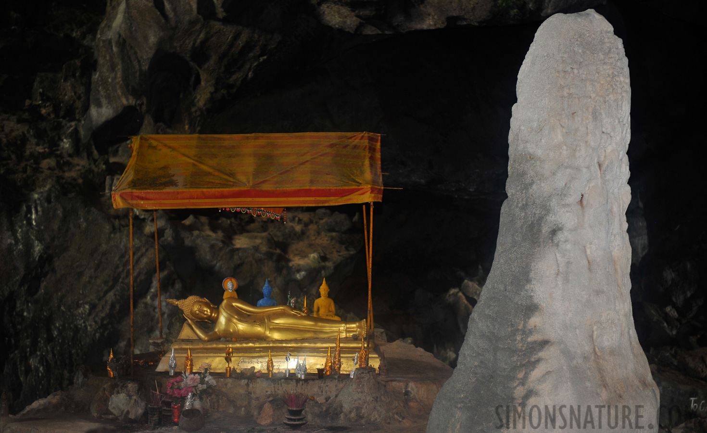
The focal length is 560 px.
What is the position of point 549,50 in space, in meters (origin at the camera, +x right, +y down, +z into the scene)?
(1.19, -1.00, 3.40)

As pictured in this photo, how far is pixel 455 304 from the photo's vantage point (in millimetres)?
12258

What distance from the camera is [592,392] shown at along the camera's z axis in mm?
3084

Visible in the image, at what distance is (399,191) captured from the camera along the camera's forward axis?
11797 mm

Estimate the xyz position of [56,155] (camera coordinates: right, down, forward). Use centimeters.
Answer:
(-518, -106, 981)

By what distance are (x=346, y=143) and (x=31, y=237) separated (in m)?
5.77

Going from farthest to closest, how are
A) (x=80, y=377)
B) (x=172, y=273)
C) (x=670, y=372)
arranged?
1. (x=172, y=273)
2. (x=670, y=372)
3. (x=80, y=377)

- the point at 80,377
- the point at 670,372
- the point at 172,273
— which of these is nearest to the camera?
the point at 80,377

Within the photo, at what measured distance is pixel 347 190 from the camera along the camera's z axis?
23.5 ft

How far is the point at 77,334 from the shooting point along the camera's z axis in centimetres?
971

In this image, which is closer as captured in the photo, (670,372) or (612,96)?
(612,96)

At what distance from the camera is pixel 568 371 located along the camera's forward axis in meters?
3.12

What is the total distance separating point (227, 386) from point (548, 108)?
5059 mm

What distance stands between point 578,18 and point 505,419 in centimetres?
240

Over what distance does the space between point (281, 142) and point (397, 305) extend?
20.5ft

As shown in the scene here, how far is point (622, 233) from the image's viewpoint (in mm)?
3383

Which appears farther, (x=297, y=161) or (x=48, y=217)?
(x=48, y=217)

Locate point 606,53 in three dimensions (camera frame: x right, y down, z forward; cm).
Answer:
(152, -98, 338)

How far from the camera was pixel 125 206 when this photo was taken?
696cm

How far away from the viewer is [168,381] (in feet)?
22.1

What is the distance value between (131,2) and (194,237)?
4360mm

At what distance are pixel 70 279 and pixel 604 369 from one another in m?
9.19

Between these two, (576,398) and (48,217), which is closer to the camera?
(576,398)
